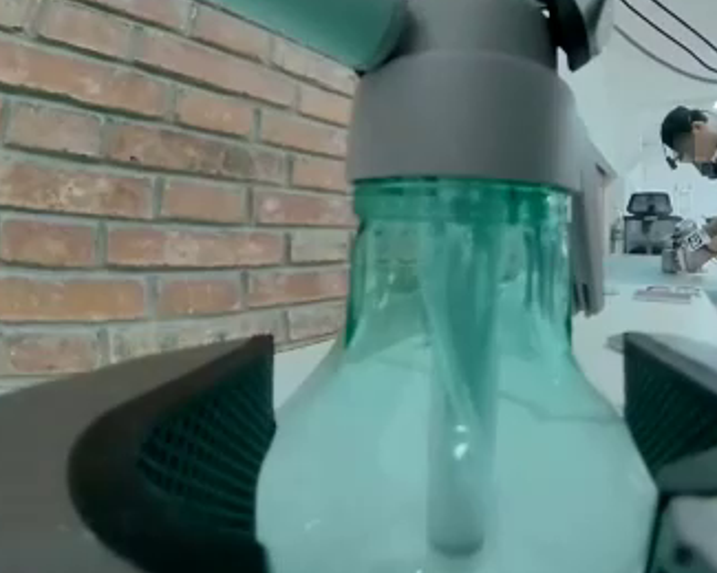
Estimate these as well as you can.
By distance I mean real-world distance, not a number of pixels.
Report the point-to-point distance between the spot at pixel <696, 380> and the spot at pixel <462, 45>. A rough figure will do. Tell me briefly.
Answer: About 0.10 meters, straight-line.
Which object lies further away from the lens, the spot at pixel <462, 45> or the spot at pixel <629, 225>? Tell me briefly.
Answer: The spot at pixel <629, 225>.
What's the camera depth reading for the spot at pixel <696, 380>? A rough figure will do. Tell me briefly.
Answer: Somewhere near 0.06 meters.
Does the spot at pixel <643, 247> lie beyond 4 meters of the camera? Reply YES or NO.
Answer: NO
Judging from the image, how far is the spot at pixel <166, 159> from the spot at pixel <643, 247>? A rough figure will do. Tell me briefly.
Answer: Just about 2.76 meters.
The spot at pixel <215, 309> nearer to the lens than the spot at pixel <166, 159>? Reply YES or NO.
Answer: NO
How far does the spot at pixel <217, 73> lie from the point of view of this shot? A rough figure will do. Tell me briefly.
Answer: Maybe 0.39 meters.
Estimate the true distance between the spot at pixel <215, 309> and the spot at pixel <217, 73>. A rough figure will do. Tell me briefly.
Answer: Approximately 0.31 meters.
